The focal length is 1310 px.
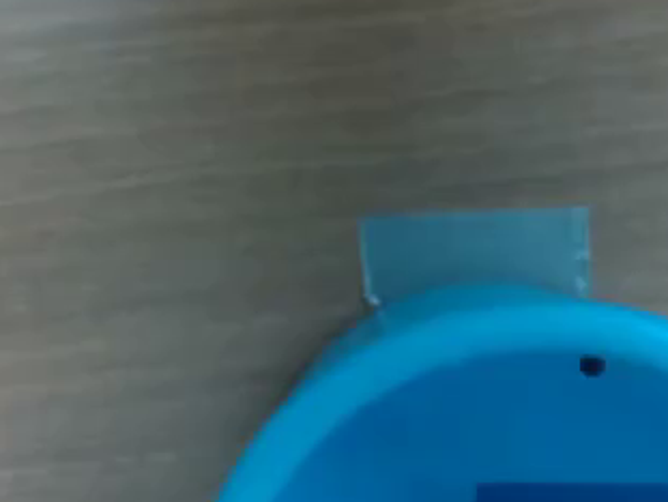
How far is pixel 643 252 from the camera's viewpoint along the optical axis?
25.3cm

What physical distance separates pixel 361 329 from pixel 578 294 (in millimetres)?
51

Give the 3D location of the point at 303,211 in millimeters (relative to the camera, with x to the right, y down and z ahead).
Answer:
(-6, -8, 252)

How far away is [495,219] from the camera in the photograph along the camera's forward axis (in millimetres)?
251

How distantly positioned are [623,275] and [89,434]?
0.355 ft

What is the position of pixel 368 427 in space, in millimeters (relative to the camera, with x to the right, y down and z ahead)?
(6, 33, 248)

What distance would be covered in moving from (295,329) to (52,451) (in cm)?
5.3

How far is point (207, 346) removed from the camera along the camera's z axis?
10.05 inches

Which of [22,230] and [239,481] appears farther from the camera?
[22,230]

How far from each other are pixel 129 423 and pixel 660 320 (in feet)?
0.38

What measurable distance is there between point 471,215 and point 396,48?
3.5 centimetres

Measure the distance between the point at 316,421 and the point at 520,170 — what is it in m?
0.09

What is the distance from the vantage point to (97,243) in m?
0.25

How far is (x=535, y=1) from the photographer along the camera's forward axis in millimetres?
247

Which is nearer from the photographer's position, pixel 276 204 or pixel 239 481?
pixel 239 481

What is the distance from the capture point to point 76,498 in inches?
10.19

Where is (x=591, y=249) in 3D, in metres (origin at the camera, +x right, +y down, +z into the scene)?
(0.049, 0.000, 0.253)

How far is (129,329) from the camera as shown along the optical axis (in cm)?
25.5

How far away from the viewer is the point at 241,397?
25.6 centimetres

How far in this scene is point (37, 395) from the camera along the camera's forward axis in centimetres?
25.6

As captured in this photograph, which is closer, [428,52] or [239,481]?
[239,481]
